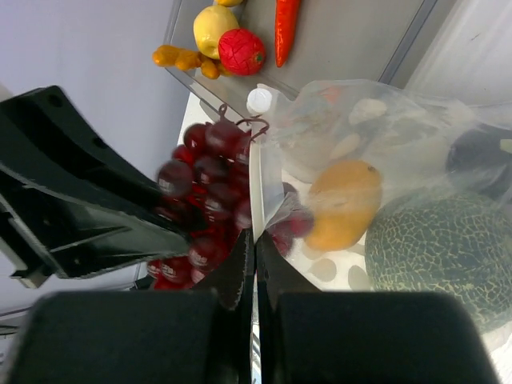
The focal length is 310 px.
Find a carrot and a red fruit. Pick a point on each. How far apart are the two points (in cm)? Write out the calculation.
Carrot: pixel (286, 28), depth ≈ 41.9 cm
Red fruit: pixel (241, 52), depth ≈ 44.2 cm
Difference in the image plane ≈ 6.5 cm
Depth difference = 44.2 - 41.9 = 2.3 cm
Distance = √(difference in the image plane² + depth difference²) = √(6.5² + 2.3²) = 6.9 cm
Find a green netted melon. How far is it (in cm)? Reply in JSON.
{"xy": [448, 249], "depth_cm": 22.4}
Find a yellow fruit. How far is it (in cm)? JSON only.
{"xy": [212, 28], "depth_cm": 46.6}
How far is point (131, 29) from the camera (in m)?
0.558
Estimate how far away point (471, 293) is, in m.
0.216
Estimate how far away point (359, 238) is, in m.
0.258
